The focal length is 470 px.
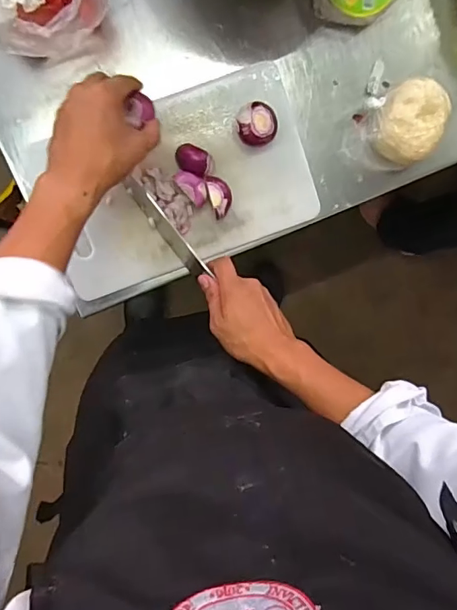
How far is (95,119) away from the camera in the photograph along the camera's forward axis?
441mm

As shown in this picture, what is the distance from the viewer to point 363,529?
23.0 centimetres

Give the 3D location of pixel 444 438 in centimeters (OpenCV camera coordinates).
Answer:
(17.4, 10.7, 38.2)

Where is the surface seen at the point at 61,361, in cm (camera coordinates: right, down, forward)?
(-48.0, 16.4, 135.9)

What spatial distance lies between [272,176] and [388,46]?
21.4 centimetres

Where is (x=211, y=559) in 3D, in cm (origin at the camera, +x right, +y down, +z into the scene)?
(-0.8, 12.0, 22.2)

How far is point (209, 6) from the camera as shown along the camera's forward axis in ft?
1.871

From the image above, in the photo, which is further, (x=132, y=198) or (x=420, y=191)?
(x=420, y=191)

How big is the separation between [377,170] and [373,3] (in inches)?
7.41

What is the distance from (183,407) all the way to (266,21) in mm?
470

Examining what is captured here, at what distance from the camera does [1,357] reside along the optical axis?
12.97 inches

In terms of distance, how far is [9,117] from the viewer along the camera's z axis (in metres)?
0.568

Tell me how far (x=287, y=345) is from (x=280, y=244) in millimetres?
887

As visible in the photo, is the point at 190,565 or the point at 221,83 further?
the point at 221,83

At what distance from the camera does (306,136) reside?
59.7 centimetres

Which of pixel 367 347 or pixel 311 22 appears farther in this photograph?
pixel 367 347

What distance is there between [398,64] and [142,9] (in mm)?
322

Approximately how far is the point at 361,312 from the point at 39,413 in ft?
4.095

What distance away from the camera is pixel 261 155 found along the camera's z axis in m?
0.601

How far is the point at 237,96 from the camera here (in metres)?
0.582

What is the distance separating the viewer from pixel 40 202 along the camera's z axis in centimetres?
40.8

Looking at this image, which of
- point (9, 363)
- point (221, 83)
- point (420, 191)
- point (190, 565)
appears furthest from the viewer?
point (420, 191)

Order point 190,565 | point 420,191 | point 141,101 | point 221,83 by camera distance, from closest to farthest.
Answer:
point 190,565 < point 141,101 < point 221,83 < point 420,191
